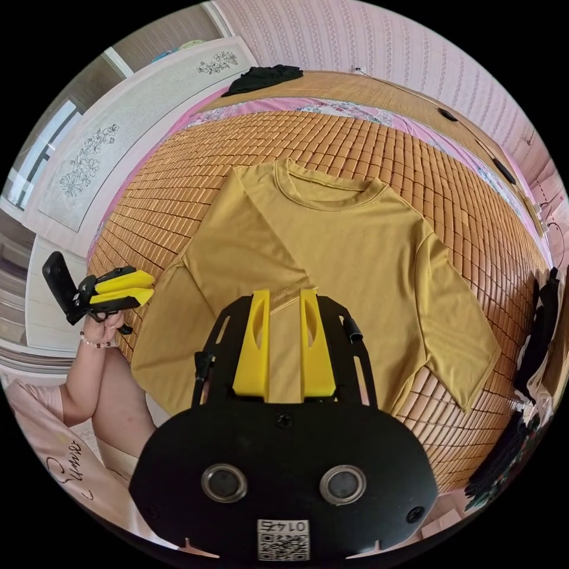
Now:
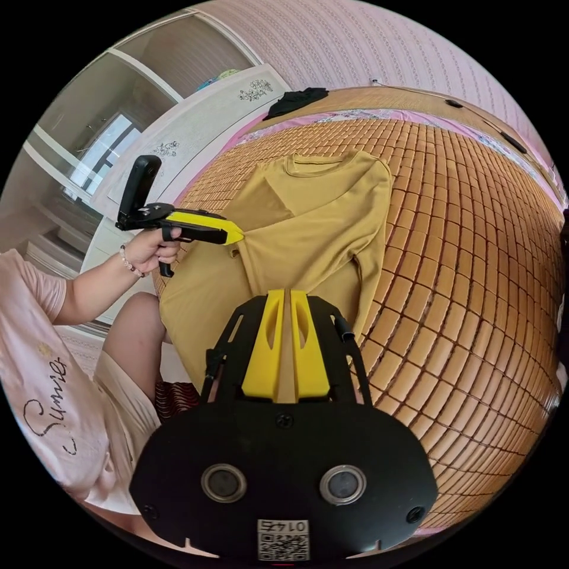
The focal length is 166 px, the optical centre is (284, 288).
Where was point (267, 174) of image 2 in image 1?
[249, 188]
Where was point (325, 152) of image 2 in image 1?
[328, 165]
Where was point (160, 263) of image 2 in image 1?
moved
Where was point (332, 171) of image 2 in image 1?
[349, 207]
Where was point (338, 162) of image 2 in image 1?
[354, 192]
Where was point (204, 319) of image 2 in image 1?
hidden
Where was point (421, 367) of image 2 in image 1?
[425, 422]
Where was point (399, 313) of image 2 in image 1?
[417, 393]
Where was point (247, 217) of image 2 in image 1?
[232, 264]
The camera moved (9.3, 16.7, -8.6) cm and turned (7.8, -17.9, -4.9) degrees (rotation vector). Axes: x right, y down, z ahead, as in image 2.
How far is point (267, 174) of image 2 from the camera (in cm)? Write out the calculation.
Match in image 1: (249, 188)
Lens distortion: too large to triangulate
Estimated depth: about 43.0 cm
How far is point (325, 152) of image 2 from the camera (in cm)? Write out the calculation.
Match in image 1: (328, 165)
Lens distortion: too large to triangulate
Estimated depth: about 36.1 cm
